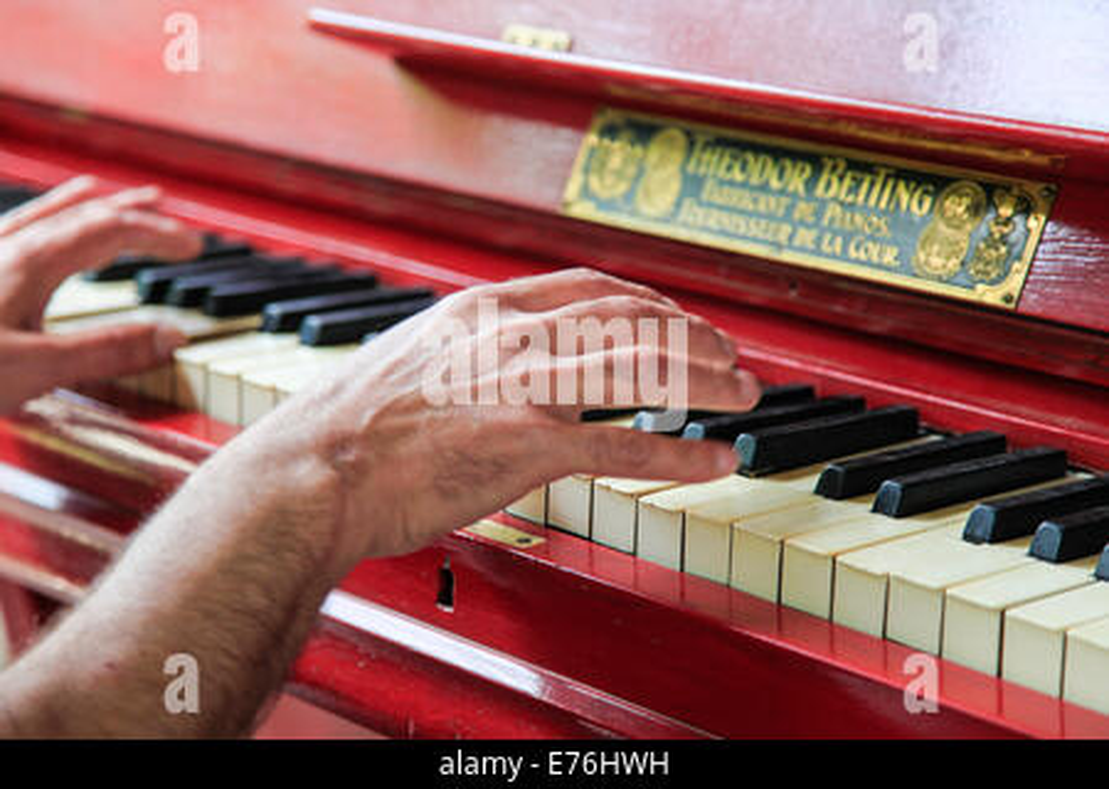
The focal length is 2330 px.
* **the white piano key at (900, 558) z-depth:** 79.0 centimetres
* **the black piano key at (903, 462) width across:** 0.8 centimetres
